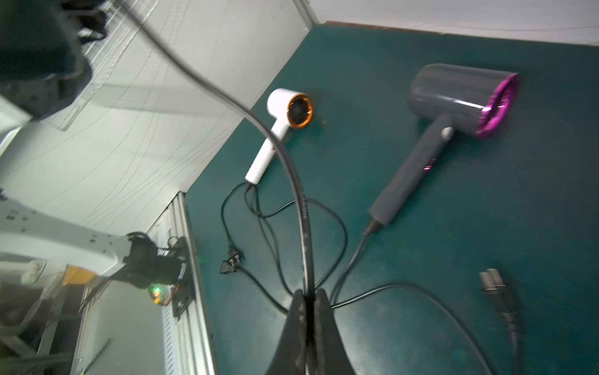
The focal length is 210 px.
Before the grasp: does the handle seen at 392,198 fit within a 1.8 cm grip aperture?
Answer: no
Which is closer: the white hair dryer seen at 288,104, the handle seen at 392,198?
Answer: the handle
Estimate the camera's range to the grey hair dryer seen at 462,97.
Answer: 27.9 cm
